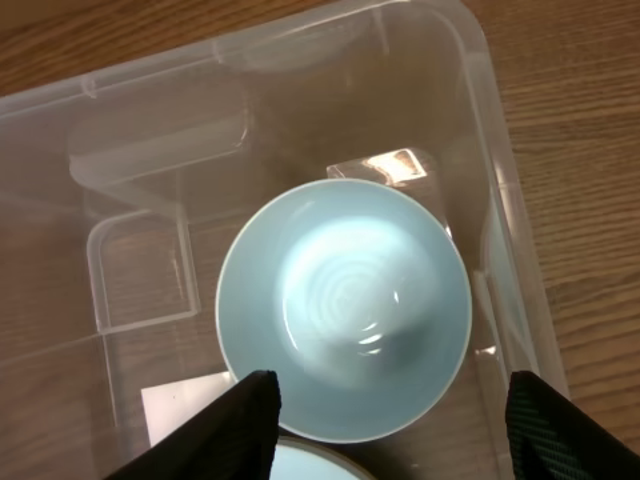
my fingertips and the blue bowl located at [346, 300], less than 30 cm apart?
Yep
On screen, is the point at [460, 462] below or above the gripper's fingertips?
Below
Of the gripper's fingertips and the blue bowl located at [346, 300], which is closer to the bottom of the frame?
The gripper's fingertips
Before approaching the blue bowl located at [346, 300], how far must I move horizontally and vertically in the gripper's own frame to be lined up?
2.2 cm to the left; 5.5 cm down
